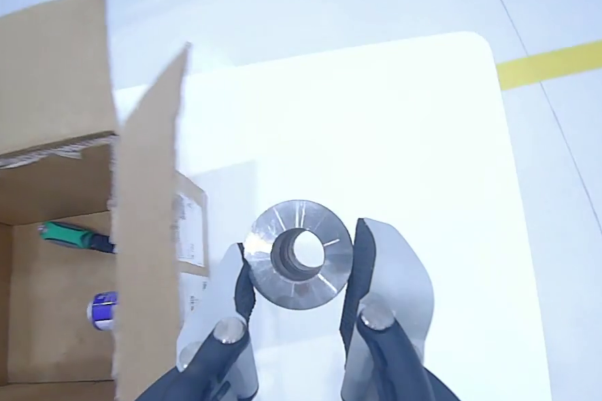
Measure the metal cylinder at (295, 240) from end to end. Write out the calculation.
Real size ≈ 3.6 cm
Opposite edges: (283, 201), (316, 306)
Size in the image = √((316 - 283)² + (306 - 201)²) = 110 px
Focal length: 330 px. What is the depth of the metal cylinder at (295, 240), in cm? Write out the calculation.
Depth = focal length × real size / size in the image = 330 × 3.6 / 110 = 10.8 cm
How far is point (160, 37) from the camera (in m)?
1.256
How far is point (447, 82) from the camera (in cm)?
40.1
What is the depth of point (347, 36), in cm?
112.3
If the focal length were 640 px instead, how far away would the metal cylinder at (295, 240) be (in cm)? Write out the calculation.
Depth = focal length × real size / size in the image = 640 × 3.6 / 110 = 20.9 cm
